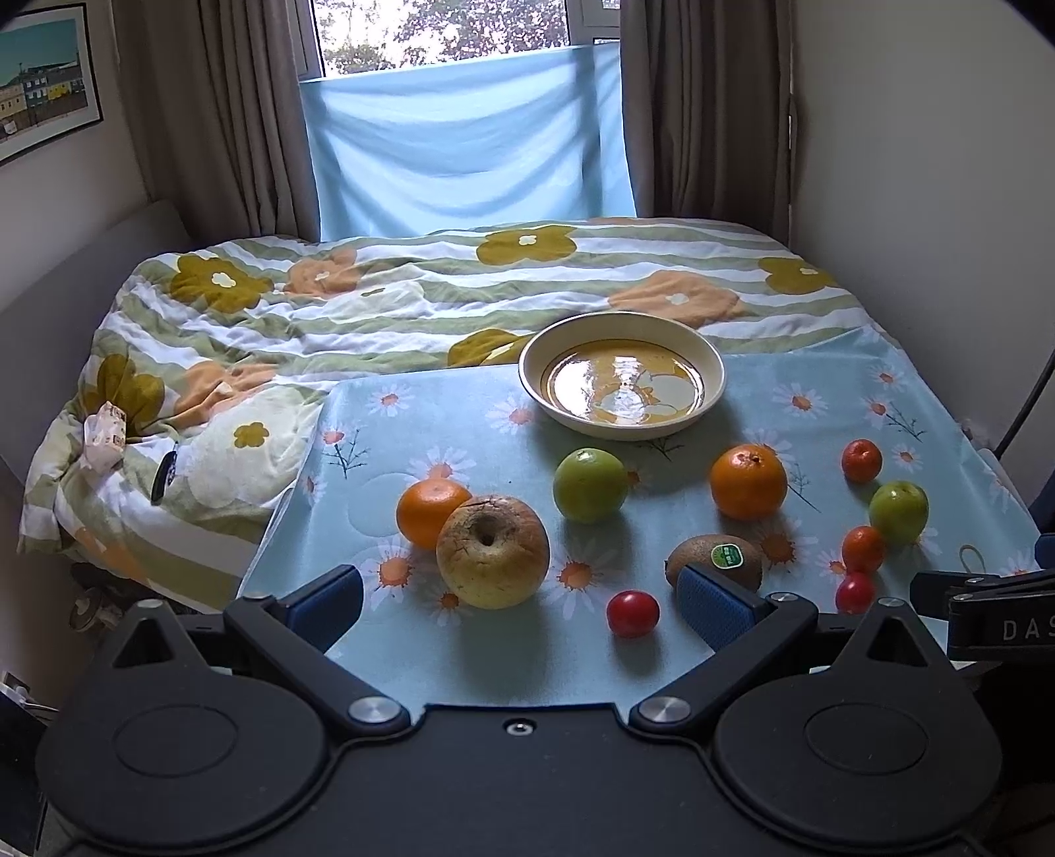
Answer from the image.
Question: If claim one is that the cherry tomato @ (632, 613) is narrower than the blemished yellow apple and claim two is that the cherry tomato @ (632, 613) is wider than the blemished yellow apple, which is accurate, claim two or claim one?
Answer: Claim one

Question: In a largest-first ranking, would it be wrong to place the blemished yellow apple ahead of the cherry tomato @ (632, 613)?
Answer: No

